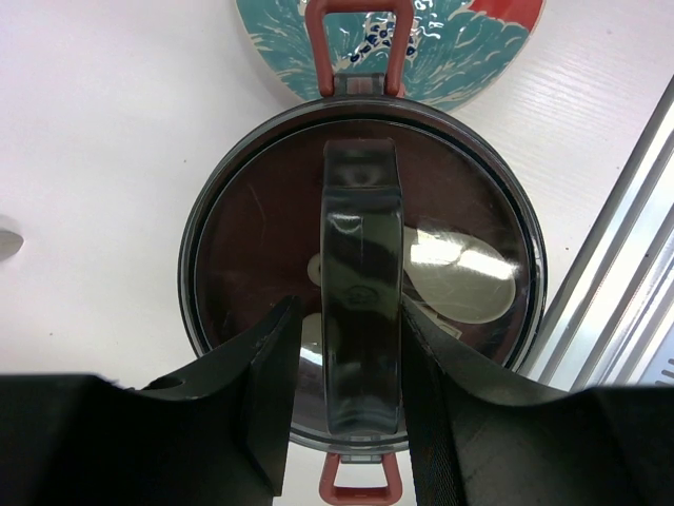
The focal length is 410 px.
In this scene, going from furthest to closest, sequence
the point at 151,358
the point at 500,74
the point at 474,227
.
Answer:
1. the point at 151,358
2. the point at 500,74
3. the point at 474,227

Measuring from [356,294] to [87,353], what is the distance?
1.120 feet

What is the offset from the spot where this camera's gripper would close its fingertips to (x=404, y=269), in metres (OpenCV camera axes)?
(0.024, -0.013, 0.016)

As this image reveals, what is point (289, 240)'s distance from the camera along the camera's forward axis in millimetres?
164

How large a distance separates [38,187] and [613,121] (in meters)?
0.457

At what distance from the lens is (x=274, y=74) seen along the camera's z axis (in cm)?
30.9

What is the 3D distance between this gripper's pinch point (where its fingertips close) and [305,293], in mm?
28

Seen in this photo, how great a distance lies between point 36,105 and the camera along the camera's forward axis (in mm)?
318

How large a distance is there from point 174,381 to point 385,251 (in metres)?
0.066

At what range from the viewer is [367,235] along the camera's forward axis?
117 mm

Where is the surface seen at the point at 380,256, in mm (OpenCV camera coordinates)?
(11, 1, 118)

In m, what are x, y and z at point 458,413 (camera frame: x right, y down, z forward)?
(0.018, 0.025, 0.063)

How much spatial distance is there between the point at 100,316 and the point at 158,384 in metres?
0.333

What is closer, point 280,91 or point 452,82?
point 452,82

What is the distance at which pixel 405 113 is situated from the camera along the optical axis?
0.467 feet

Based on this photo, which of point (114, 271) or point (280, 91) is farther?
point (114, 271)

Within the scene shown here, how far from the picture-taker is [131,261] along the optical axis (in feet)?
1.123

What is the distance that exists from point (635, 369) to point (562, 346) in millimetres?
67

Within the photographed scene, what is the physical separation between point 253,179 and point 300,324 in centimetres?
5.5

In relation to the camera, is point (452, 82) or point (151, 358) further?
point (151, 358)

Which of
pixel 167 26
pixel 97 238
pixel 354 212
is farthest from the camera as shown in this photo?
pixel 97 238

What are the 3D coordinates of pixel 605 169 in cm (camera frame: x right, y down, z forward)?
(20.5, -6.6, 31.8)

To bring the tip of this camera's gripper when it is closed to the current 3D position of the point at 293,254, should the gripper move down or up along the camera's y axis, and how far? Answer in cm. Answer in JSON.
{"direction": "up", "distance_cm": 1.9}

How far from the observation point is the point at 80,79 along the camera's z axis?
31.3 centimetres

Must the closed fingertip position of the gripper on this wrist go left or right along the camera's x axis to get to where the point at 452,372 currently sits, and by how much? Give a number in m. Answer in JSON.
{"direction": "right", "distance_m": 0.021}

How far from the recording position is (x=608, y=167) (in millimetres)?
318

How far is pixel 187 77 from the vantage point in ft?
1.019
